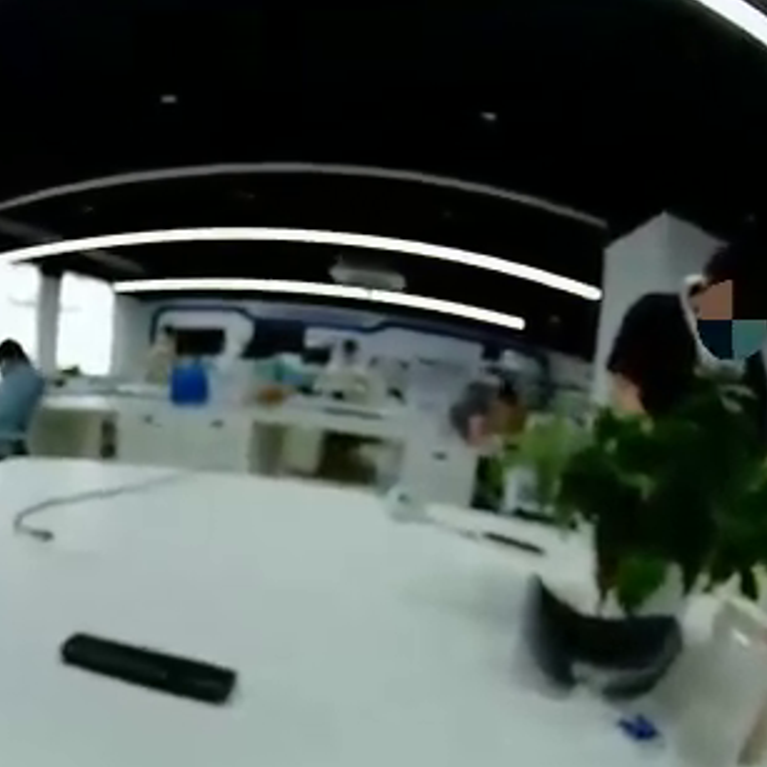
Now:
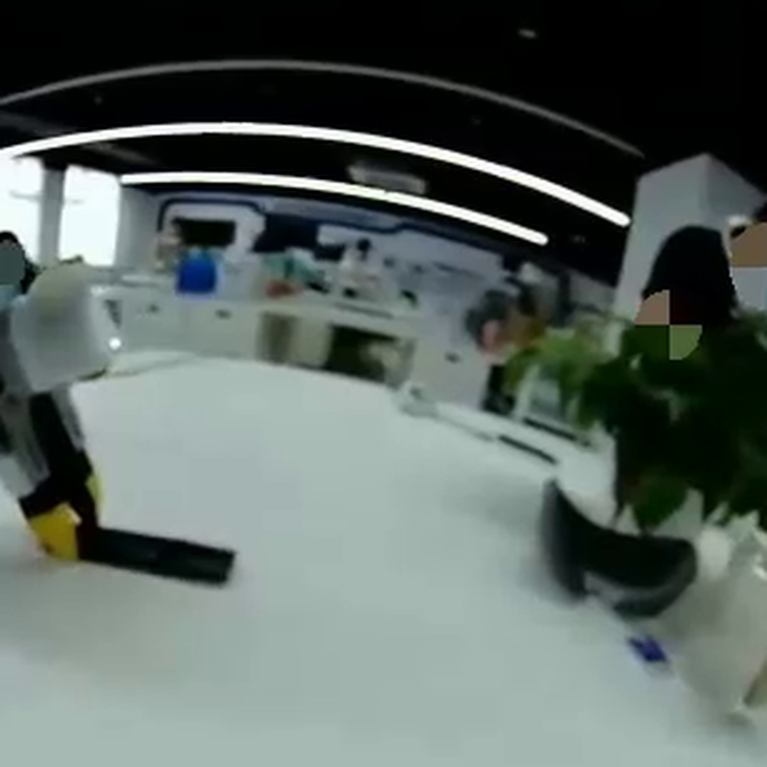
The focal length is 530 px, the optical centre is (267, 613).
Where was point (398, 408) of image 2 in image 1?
[387, 514]
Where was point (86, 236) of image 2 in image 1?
[83, 345]
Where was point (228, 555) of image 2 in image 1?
[229, 675]
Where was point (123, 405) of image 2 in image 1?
[124, 524]
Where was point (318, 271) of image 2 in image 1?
[307, 374]
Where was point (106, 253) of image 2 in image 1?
[102, 363]
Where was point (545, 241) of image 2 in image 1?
[523, 325]
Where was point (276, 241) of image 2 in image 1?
[264, 346]
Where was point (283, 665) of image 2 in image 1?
out of view
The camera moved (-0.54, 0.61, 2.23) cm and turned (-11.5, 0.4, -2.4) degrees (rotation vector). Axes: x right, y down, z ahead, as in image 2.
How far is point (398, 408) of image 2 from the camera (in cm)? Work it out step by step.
Same point in image 1: (387, 514)
Lens distortion: too large to triangulate
Estimated depth ≈ 87.9 cm
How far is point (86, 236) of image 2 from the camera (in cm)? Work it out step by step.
Same point in image 1: (83, 345)
Lens distortion: too large to triangulate
Estimated depth ≈ 441.1 cm
